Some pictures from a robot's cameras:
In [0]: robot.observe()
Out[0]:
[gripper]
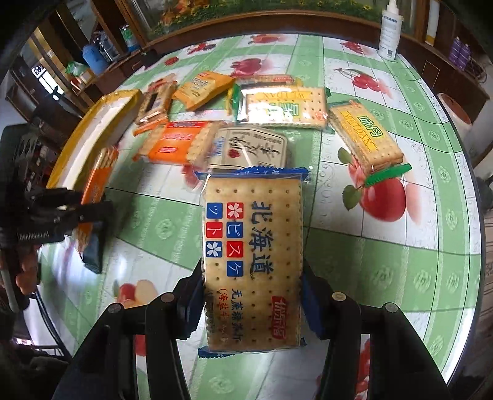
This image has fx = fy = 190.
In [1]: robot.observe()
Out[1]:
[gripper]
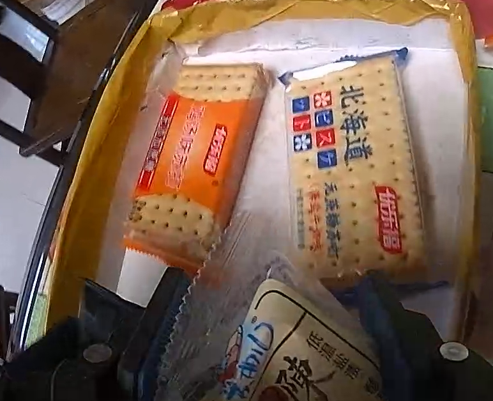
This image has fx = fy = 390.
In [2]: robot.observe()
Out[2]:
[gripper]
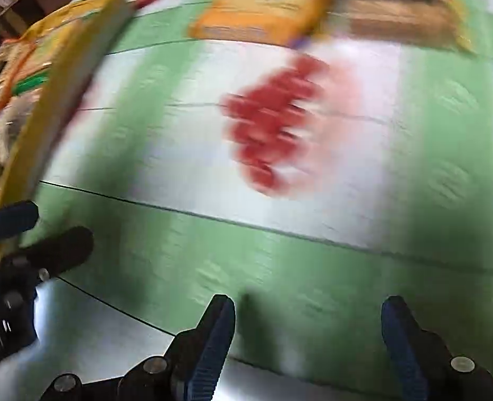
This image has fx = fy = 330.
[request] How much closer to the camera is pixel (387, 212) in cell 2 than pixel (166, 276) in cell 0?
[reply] 0.9 in.
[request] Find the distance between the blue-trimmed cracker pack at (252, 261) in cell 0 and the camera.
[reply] Roughly 3.7 in.
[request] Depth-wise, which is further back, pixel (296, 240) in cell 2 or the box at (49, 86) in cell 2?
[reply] The box at (49, 86) in cell 2.
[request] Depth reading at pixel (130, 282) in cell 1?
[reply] Roughly 8.6 in.
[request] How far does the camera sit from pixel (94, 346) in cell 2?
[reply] Roughly 5.9 in.
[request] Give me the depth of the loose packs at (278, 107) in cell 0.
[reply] Roughly 6.7 in.
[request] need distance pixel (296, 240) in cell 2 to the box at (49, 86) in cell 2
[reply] Roughly 9.1 in.
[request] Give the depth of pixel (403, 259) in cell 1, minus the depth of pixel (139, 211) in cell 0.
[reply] -1.7 in.
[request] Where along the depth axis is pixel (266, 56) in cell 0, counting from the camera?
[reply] Roughly 10.5 in.
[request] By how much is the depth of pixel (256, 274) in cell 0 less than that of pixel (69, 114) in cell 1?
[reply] 27.0 in.
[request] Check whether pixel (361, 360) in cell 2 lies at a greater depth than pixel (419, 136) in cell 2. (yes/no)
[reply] No.
